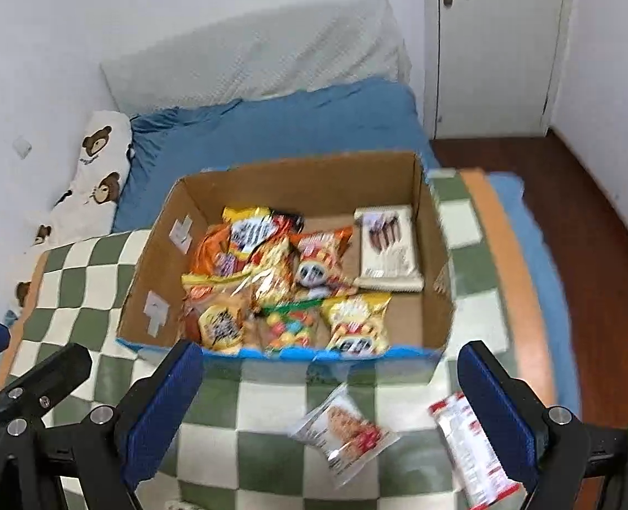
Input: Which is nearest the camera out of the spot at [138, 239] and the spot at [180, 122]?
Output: The spot at [138, 239]
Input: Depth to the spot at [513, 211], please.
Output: Approximately 0.43 m
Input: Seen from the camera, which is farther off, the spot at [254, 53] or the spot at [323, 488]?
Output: The spot at [254, 53]
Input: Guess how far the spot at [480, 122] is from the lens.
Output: Approximately 1.76 m
